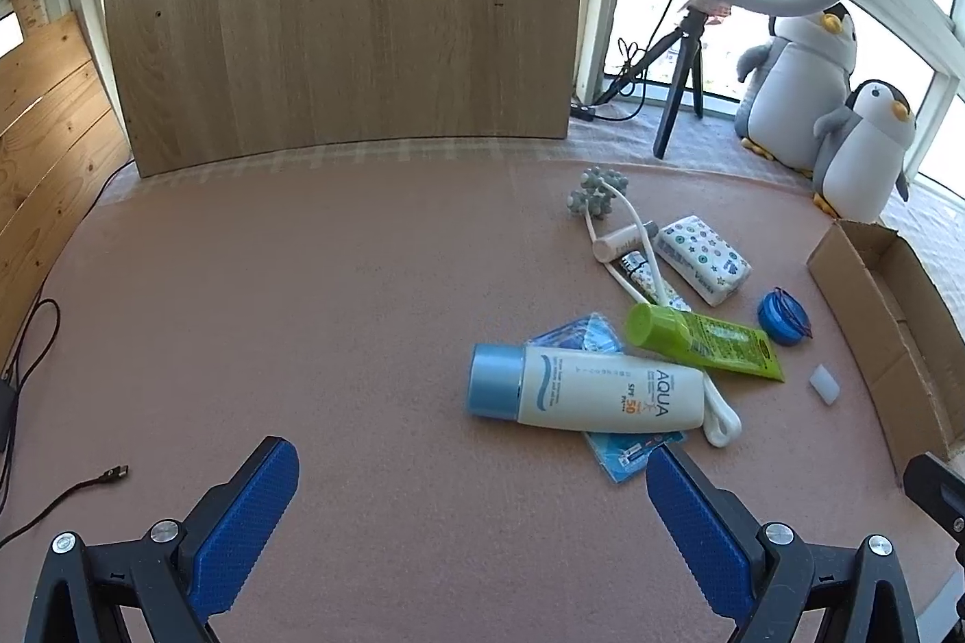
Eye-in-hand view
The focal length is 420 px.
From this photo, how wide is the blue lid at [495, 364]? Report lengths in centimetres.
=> 2.8cm
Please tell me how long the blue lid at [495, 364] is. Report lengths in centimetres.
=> 4.1cm
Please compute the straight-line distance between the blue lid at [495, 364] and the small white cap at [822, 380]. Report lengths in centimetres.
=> 27.0cm
